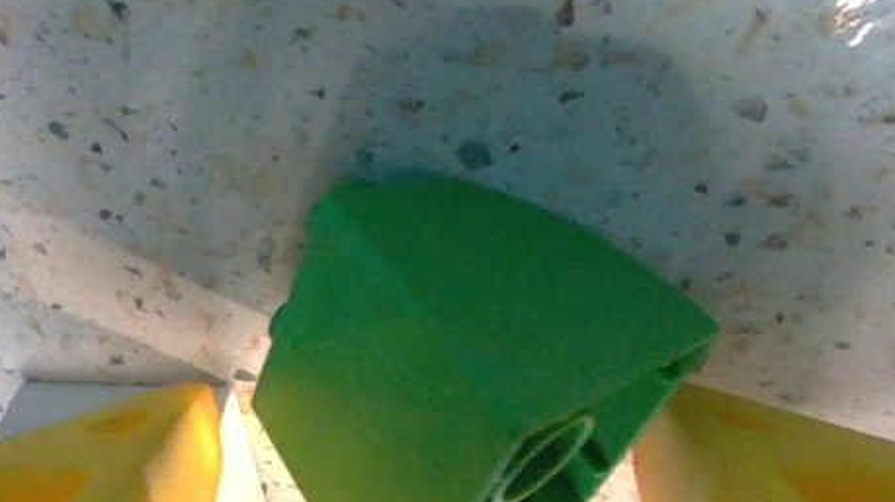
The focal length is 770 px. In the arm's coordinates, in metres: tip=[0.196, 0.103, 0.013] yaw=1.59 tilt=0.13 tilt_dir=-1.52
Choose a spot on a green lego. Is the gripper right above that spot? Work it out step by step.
Green lego: pixel (475, 356)
Going straight down, the gripper lands at: (426, 422)
Offset right in the picture: about 0.008 m
Offset up in the picture: about 0.029 m
Picture right, in the arm's axes = (cos(yaw), sin(yaw)) = (cos(1.59), sin(1.59)) = (-0.019, 1.000)
Picture up, in the arm's axes = (-sin(yaw), cos(yaw)) = (-1.000, -0.019)
Move = offset right * picture right + offset up * picture up = 0.008 * (-0.019, 1.000) + 0.029 * (-1.000, -0.019) = (-0.029, 0.007) m
New position = tip + move = (0.196, 0.103) + (-0.029, 0.007) = (0.167, 0.110) m
Length of the move = sqrt((-0.029)^2 + 0.007^2) = 0.030 m
Lined up (within 0.02 m)? 0.030 >= 0.02, so no
